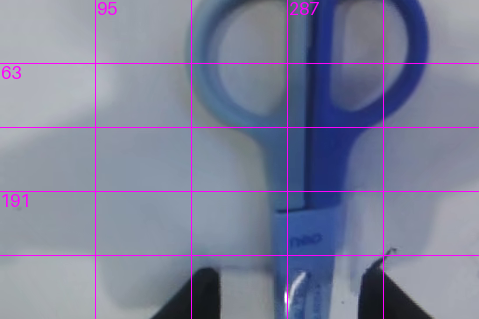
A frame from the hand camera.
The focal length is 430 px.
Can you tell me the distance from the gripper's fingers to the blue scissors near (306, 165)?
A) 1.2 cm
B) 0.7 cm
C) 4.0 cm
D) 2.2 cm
C
